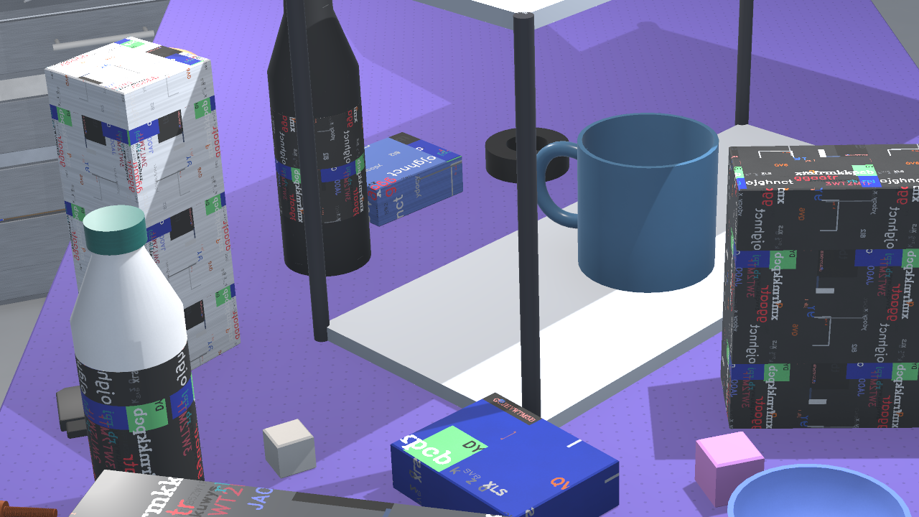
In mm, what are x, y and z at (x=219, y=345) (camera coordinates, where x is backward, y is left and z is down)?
(-1086, 149, 54)

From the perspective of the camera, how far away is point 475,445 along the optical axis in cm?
93.5

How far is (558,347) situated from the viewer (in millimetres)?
1064

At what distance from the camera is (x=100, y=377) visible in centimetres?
87.1

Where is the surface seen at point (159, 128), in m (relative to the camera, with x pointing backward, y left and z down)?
(-0.999, 0.171, -0.074)

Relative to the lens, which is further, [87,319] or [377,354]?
[377,354]

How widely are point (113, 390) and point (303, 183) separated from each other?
22.5 cm

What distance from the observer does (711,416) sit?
100.7cm

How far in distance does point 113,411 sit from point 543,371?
10.85 inches

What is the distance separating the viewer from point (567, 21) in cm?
162.1

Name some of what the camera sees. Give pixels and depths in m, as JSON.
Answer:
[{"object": "bottle", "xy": [133, 355], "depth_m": 0.864}]

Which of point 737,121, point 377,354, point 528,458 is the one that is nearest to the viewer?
point 528,458

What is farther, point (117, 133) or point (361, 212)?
point (361, 212)

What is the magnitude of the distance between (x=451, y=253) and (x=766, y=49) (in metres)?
0.468

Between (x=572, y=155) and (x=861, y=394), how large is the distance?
0.267 meters

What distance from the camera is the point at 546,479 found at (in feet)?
2.966

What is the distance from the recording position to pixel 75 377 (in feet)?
3.518

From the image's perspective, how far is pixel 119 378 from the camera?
869 mm
